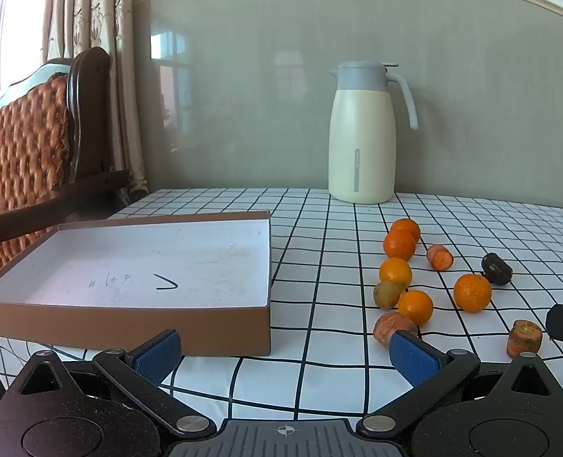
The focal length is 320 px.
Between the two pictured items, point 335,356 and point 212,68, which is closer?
point 335,356

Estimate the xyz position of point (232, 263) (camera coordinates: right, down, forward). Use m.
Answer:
(-0.058, 0.041, 0.371)

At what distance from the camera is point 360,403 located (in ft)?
0.602

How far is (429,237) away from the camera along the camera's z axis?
0.440 m

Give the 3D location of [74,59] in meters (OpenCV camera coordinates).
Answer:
(-0.504, -0.427, 0.575)

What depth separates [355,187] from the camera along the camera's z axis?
22.84 inches

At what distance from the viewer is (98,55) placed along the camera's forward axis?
61.1 cm

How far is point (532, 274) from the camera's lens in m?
0.316

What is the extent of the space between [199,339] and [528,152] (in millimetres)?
818

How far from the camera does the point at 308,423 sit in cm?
5.9

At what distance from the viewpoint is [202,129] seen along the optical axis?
742 millimetres

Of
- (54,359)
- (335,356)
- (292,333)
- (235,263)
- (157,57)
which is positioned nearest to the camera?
(54,359)

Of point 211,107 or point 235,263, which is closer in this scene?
point 235,263

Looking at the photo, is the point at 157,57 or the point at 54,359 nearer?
the point at 54,359

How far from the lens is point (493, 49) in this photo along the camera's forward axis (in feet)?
1.760

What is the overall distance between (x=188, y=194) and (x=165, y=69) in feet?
1.127

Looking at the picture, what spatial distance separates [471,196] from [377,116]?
1.095ft

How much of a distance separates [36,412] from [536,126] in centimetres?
91.4

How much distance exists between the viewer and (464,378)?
0.233 ft

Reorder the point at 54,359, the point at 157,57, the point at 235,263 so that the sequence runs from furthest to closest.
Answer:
the point at 157,57 → the point at 235,263 → the point at 54,359

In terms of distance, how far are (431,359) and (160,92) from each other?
830mm

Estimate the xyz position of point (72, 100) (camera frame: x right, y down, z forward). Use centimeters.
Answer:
(-48.7, -31.0, 58.4)

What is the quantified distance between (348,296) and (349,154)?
1.102 feet
